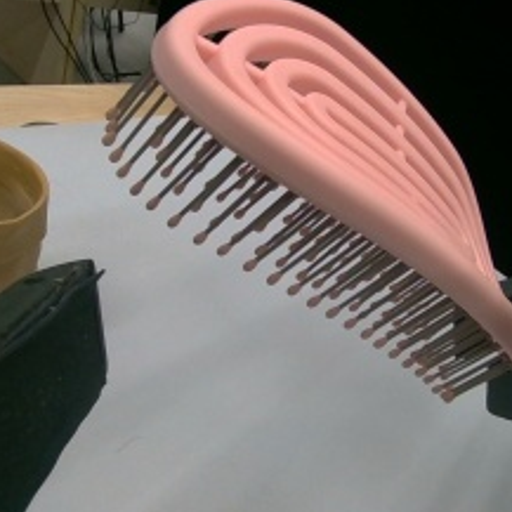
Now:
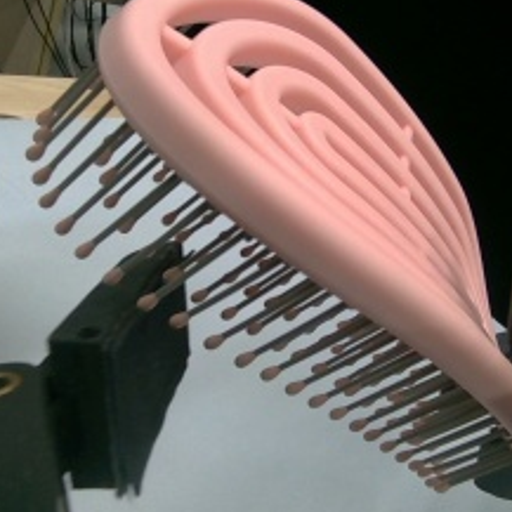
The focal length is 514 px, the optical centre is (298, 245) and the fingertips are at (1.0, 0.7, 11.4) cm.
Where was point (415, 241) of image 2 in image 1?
[410, 193]
